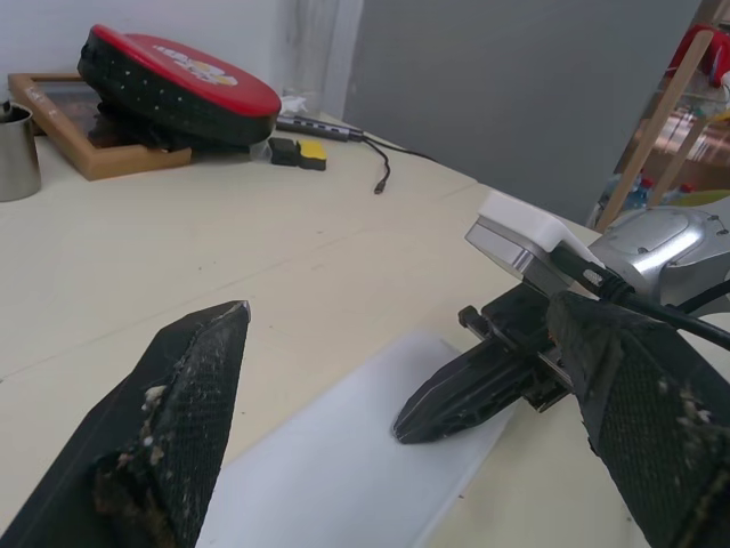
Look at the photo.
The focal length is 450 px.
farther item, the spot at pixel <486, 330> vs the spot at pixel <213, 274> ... the spot at pixel <213, 274>
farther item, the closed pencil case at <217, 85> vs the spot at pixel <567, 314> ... the closed pencil case at <217, 85>
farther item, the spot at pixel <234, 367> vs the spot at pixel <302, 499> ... the spot at pixel <302, 499>
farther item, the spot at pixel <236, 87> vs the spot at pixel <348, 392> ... the spot at pixel <236, 87>
